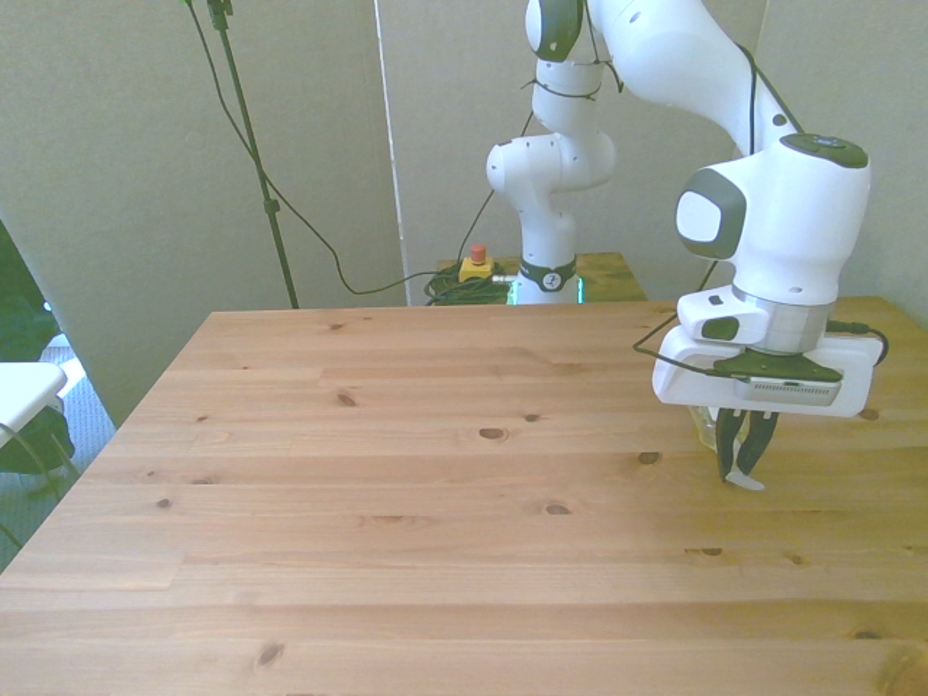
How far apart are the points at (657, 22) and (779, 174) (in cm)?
25.3
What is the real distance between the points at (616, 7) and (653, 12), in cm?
4.9
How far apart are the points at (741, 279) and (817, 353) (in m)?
0.101
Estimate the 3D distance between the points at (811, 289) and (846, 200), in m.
0.075
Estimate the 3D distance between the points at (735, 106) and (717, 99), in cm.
2.2
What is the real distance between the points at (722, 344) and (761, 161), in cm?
16.3
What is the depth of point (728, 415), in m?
0.579
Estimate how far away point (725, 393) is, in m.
0.562
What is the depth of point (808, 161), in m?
0.453
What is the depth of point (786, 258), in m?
0.480
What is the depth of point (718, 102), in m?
0.646
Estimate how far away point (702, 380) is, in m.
0.560
